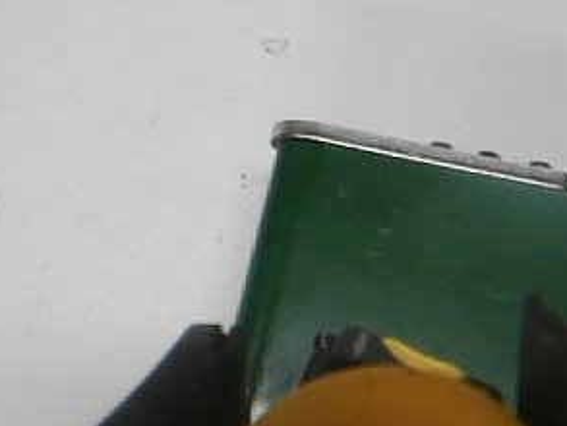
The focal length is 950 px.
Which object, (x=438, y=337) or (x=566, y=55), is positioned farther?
(x=566, y=55)

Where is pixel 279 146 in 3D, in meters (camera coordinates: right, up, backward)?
(-0.001, 0.018, -0.256)

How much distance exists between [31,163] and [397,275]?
142 millimetres

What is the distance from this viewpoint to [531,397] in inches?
4.80

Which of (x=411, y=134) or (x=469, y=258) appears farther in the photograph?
(x=411, y=134)

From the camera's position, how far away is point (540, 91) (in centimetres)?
32.5

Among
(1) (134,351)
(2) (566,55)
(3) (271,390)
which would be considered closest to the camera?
(3) (271,390)

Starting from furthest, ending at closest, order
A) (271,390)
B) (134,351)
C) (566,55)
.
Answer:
(566,55) > (134,351) > (271,390)

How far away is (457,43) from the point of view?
1.086 ft

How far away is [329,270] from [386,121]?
0.096 m

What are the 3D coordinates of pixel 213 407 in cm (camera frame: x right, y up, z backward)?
(-0.8, -2.2, -11.0)

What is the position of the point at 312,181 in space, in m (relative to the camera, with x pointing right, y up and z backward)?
(0.008, 0.008, -0.249)

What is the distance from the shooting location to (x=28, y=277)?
315mm

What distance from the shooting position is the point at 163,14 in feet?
1.103

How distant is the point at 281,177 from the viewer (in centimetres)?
25.2

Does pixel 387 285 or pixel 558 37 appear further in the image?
pixel 558 37

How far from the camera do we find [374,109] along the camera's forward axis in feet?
1.068

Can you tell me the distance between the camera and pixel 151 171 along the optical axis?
0.322 meters

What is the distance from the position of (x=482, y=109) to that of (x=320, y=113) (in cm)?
5.7

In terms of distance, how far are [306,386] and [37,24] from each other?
0.256 meters

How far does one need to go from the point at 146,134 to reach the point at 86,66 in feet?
0.106

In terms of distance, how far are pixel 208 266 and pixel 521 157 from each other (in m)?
0.112

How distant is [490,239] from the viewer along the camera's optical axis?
0.245 metres
